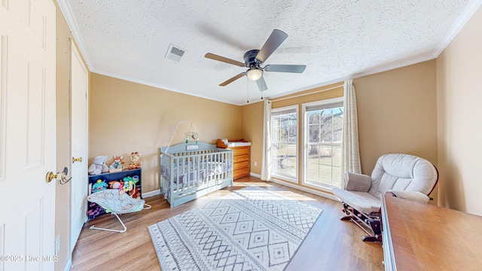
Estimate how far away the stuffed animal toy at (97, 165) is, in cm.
220.5
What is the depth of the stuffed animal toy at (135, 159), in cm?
260.5
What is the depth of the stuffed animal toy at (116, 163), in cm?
238.3
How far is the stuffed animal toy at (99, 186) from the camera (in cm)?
220.7
